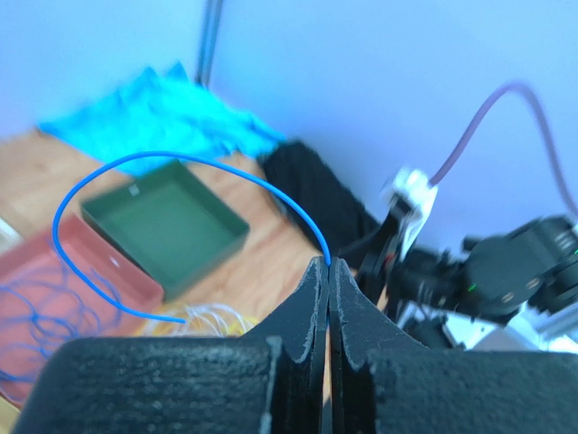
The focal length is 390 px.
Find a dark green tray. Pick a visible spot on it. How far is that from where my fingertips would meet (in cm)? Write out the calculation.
Where the fingertips would meet: pixel (329, 270), depth ≈ 14.9 cm
Dark green tray: pixel (161, 217), depth ≈ 69.0 cm
Forward = object depth − fingertip depth = 69.0 − 14.9 = 54.1 cm
Right of the fingertips ≈ -30.1 cm
Down from the fingertips ≈ -2.4 cm
Total distance = √(forward² + right² + down²) = √(54.1² + (-30.1)² + (-2.4)²) = 62.0 cm
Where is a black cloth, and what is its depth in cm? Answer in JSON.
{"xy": [297, 172], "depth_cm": 80.6}
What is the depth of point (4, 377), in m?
0.474
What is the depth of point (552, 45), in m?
0.585
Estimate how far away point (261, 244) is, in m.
0.739
